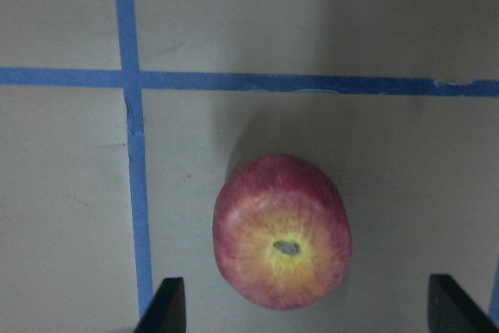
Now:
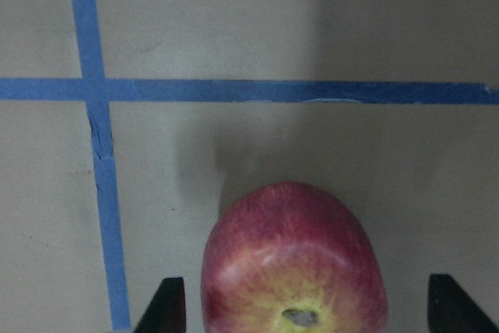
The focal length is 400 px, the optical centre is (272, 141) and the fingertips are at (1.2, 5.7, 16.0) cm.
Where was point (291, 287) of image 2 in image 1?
[280, 224]
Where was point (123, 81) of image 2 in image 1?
[153, 73]
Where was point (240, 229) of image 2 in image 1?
[243, 184]
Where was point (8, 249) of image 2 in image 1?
[54, 208]
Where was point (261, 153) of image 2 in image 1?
[260, 131]
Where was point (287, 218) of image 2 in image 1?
[278, 176]
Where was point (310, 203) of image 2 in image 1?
[296, 166]
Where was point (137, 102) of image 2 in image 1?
[164, 89]
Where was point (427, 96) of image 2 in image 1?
[389, 88]
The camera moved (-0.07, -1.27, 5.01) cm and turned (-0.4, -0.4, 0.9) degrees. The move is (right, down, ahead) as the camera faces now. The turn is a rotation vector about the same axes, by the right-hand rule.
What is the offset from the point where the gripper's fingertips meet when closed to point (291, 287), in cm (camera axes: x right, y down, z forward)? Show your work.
Same point in image 1: (280, 224)
Lens distortion: small
Without the rotation = (280, 224) rotated by (0.4, 0.4, -0.9) degrees = (284, 221)
Shift in y = 221 - 287 = -66 px
Pixels from centre = 221 - 141 = 80 px
Depth = (focal length · move down - pixels from centre · move ahead) / shift = (400 · (-1.27) - 80 · 5.01) / (-66) = (-508 - 400.8) / (-66) = -908.8 / (-66) = 13.8 cm
Right of the camera = (x - centre x) · depth / focal length = (291 - 272) · 13.8 / 400 = 0.7 cm
Down from the camera = (y - centre y) · depth / focal length = (287 - 141) · 13.8 / 400 = 5.0 cm
Offset = (right, down, depth) - fingertips = (0.7, 5.0, 13.8) - (1.2, 5.7, 16.0) = (-0.5, -0.7, -2.2) cm
Would closing now pinch that exact spot? yes
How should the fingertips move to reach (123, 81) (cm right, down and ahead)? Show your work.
Same point in image 1: (153, 73)
Lens distortion: small
Without the rotation = (153, 73) rotated by (0.4, 0.4, -0.9) degrees = (155, 72)
Shift in x = 155 - 123 = 32 px
Pixels from centre = 155 - 272 = -117 px
Depth = (focal length · move right - pixels from centre · move ahead) / shift = (400 · (-0.07) - (-117) · 5.01) / 32 = (-28 - (-586.17)) / 32 = 558.17 / 32 = 17.4 cm
Right of the camera = (x - centre x) · depth / focal length = (123 - 272) · 17.4 / 400 = -6.5 cm
Down from the camera = (y - centre y) · depth / focal length = (81 - 141) · 17.4 / 400 = -2.6 cm
Offset = (right, down, depth) - fingertips = (-6.5, -2.6, 17.4) - (1.2, 5.7, 16.0) = (-7.7, -8.3, 1.4) cm
Would closing now pinch that exact spot? no
